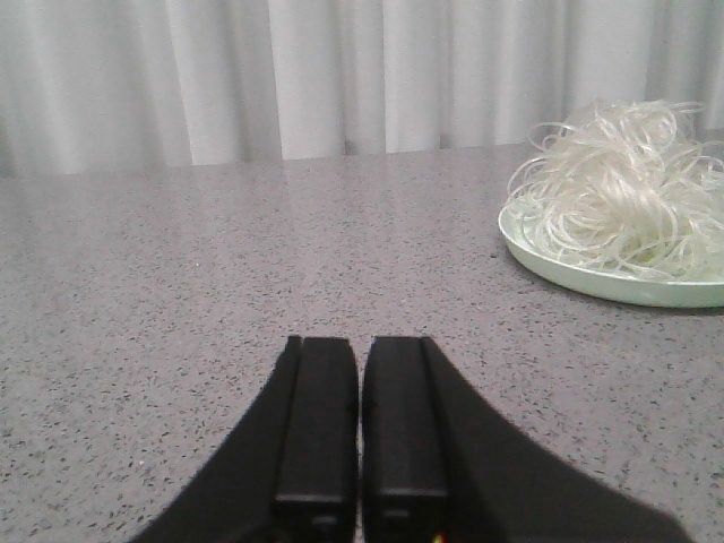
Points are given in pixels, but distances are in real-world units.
Tell me how far it is between pixel [184, 281] and pixel [94, 378]. Roughly is fine. -> About 4 inches.
Tell me how far it is between pixel [110, 239] and pixel [384, 239]. Roughly is fine. -> About 9 inches.
Tell me how far it is between pixel [75, 475] and pixel [239, 257]. Roughly is fine. -> About 8 inches.
What's the distance from my viewpoint to pixel [94, 378]? Roughly is fine. -> About 11 inches.
Does pixel [384, 239] or pixel [511, 524] sit farther from the camera? -> Pixel [384, 239].
